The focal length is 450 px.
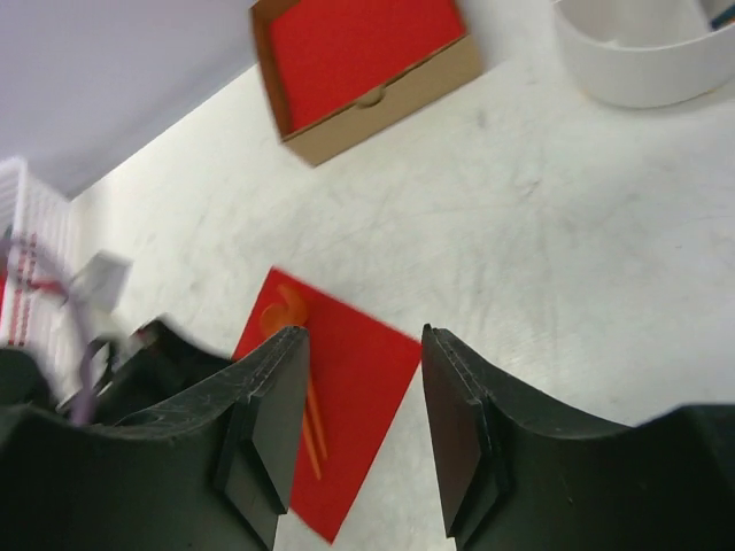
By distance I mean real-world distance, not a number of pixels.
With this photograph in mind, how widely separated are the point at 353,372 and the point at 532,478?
15.19 inches

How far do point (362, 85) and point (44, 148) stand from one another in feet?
1.635

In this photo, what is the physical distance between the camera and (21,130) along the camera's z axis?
0.614m

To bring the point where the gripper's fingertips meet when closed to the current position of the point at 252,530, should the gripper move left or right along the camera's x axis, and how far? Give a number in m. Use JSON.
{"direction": "left", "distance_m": 0.018}

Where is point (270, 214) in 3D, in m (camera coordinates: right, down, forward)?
(-0.110, -0.070, 0.526)

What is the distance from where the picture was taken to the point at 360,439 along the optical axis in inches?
16.32

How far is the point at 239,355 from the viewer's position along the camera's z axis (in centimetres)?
50.1

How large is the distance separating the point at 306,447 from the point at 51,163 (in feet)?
1.947

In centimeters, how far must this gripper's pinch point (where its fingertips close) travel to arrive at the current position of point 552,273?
27.3

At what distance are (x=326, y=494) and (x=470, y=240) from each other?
0.269 m

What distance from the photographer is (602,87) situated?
1.145 ft

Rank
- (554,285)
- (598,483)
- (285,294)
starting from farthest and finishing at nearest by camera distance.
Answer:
(285,294) → (554,285) → (598,483)

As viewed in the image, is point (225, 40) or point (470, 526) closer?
point (470, 526)

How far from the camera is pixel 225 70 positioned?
612 mm

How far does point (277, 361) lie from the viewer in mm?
107

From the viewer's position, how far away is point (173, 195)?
612mm

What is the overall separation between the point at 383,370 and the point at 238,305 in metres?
0.197

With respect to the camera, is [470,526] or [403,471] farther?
[403,471]

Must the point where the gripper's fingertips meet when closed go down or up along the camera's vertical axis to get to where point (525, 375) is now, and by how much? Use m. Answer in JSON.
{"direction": "down", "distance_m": 0.064}

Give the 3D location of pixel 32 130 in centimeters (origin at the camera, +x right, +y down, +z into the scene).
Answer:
(-46.1, -19.9, 61.9)

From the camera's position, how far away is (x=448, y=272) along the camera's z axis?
1.354ft

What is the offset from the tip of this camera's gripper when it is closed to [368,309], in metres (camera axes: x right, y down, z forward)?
(0.006, 0.016, 0.292)

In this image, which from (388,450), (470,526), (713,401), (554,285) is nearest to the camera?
(470,526)

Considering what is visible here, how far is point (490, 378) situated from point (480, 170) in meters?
0.355

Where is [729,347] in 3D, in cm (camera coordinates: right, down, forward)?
(25.2, 5.1, 30.9)

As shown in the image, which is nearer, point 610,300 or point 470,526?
point 470,526

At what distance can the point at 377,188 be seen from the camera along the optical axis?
0.467 m
